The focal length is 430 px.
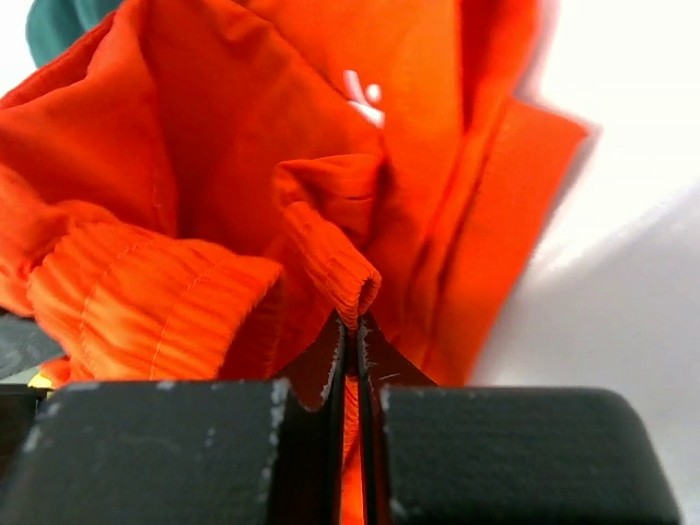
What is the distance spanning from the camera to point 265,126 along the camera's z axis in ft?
0.647

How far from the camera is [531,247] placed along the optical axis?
0.151 metres

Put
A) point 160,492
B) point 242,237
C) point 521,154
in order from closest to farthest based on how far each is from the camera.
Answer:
point 160,492 < point 521,154 < point 242,237

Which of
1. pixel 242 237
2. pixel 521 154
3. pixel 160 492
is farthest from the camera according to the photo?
pixel 242 237

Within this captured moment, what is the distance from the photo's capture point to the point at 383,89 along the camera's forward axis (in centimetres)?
16.8

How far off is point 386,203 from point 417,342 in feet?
0.198

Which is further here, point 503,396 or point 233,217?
point 233,217

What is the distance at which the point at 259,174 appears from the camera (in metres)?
0.198

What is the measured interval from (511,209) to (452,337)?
57 millimetres

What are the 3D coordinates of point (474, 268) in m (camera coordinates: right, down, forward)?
(0.049, 0.007, 0.160)

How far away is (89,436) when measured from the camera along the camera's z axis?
0.110 feet

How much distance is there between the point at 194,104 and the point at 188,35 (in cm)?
3.1

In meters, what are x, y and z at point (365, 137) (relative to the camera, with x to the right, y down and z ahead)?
(0.007, -0.048, 0.174)

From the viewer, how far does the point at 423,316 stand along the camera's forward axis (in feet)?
0.564

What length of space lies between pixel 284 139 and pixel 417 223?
76 millimetres

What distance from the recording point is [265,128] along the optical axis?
197 mm

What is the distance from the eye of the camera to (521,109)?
145 mm

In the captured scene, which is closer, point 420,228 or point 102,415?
point 102,415

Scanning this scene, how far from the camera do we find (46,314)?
0.417 feet

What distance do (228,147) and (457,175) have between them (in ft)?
0.378

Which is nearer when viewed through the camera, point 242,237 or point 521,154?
point 521,154

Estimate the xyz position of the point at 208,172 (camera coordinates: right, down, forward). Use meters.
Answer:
(-0.072, -0.040, 0.209)
